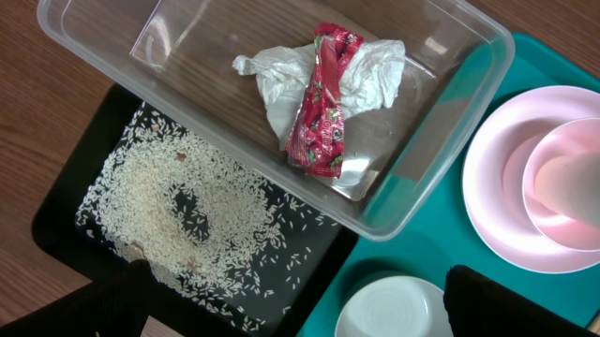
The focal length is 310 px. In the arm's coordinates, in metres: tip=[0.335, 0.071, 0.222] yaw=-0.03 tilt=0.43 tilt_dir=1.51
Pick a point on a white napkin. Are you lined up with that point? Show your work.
White napkin: pixel (282, 65)
Where the gripper would land: (297, 196)
Error right in the picture ≈ -0.014 m
Error up in the picture ≈ 0.119 m
Picture right, in the arm's axes = (cos(yaw), sin(yaw)) = (cos(-0.03), sin(-0.03)) = (1.000, -0.030)
Picture up, in the arm's axes = (-sin(yaw), cos(yaw)) = (0.030, 1.000)
Move = error right × picture right + error up × picture up = -0.014 × (1.000, -0.030) + 0.119 × (0.030, 1.000) = (-0.010, 0.119) m
Target = tip + move = (0.335, 0.071) + (-0.010, 0.119) = (0.325, 0.190) m
Length of the move = √((-0.010)² + 0.119²) = 0.119 m
Lined up (within 0.02 m)? 0.119 ≥ 0.02, so no
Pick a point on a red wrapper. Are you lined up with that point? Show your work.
Red wrapper: pixel (315, 140)
Where the gripper would land: (297, 196)
Error right in the picture ≈ 0.015 m
Error up in the picture ≈ 0.054 m
Picture right, in the arm's axes = (cos(yaw), sin(yaw)) = (cos(-0.03), sin(-0.03)) = (1.000, -0.030)
Picture up, in the arm's axes = (-sin(yaw), cos(yaw)) = (0.030, 1.000)
Move = error right × picture right + error up × picture up = 0.015 × (1.000, -0.030) + 0.054 × (0.030, 1.000) = (0.017, 0.054) m
Target = tip + move = (0.335, 0.071) + (0.017, 0.054) = (0.352, 0.125) m
Length of the move = √(0.017² + 0.054²) = 0.057 m
Lined up (within 0.02 m)? 0.057 ≥ 0.02, so no
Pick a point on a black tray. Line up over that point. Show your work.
Black tray: pixel (73, 249)
Where the gripper would land: (297, 196)
Error right in the picture ≈ -0.232 m
Error up in the picture ≈ -0.057 m
Picture right, in the arm's axes = (cos(yaw), sin(yaw)) = (cos(-0.03), sin(-0.03)) = (1.000, -0.030)
Picture up, in the arm's axes = (-sin(yaw), cos(yaw)) = (0.030, 1.000)
Move = error right × picture right + error up × picture up = -0.232 × (1.000, -0.030) + (-0.057) × (0.030, 1.000) = (-0.234, -0.050) m
Target = tip + move = (0.335, 0.071) + (-0.234, -0.050) = (0.101, 0.021) m
Length of the move = √((-0.234)² + (-0.050)²) = 0.239 m
Lined up already (within 0.02 m)? 0.239 ≥ 0.02, so no
